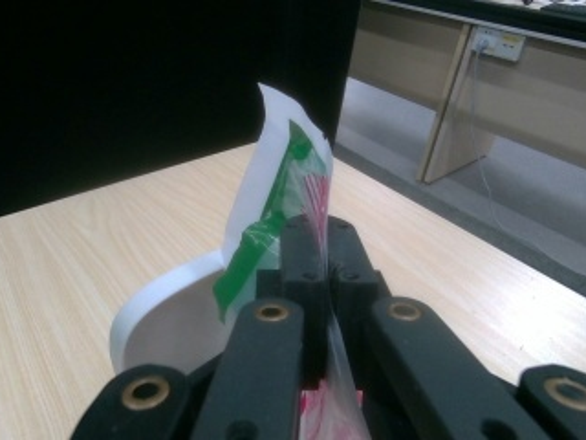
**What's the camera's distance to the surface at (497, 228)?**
Somewhere near 1790 mm.

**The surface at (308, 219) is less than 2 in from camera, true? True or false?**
False.

